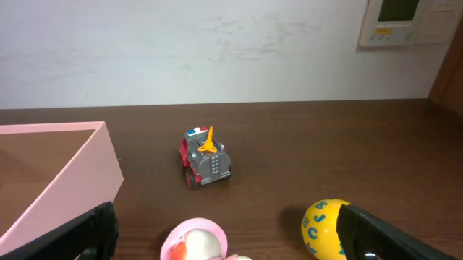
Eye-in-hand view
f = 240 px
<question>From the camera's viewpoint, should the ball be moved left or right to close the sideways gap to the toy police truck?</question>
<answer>left</answer>
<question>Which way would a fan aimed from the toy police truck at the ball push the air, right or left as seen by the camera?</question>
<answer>right</answer>
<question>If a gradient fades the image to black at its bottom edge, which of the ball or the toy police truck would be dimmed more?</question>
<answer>the ball</answer>
